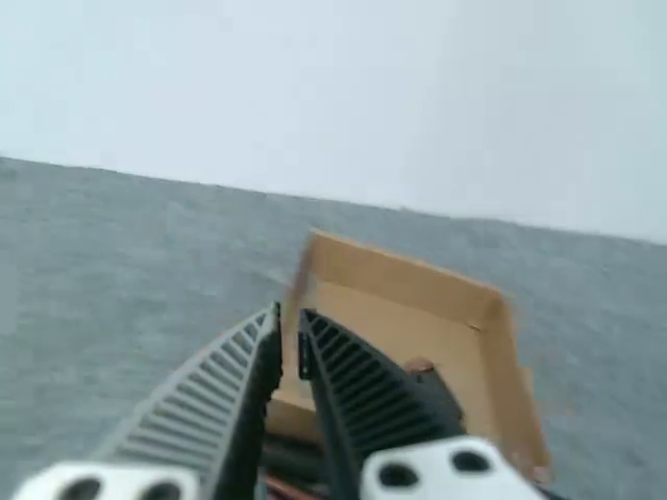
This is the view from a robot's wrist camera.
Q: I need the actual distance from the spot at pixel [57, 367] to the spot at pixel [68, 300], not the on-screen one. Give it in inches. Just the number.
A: 2.4
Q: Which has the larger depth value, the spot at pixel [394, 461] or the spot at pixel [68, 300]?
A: spot at pixel [68, 300]
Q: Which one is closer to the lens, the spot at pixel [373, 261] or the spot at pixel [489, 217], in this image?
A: spot at pixel [373, 261]
